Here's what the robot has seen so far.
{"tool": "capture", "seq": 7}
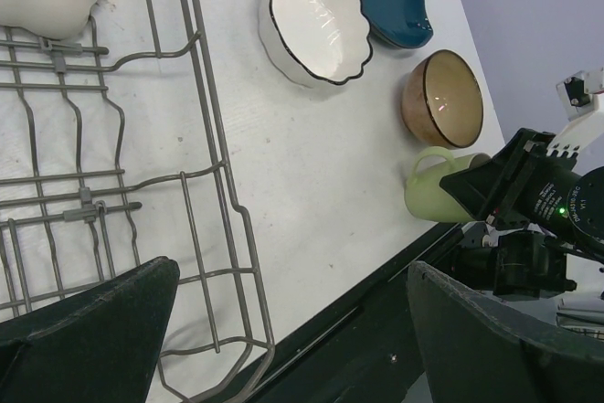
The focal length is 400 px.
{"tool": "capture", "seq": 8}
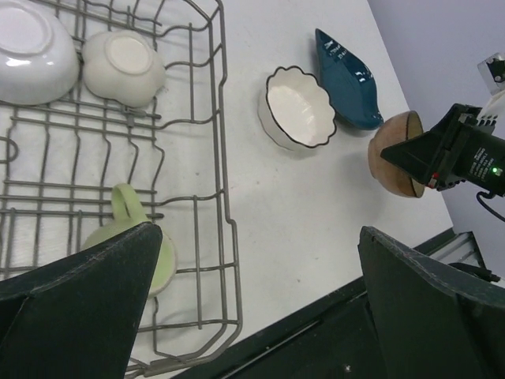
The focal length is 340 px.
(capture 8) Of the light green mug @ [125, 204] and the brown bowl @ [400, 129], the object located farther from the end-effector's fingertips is the brown bowl.
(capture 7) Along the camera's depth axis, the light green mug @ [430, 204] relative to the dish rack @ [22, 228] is farther.
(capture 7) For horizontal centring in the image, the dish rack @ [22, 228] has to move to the right.
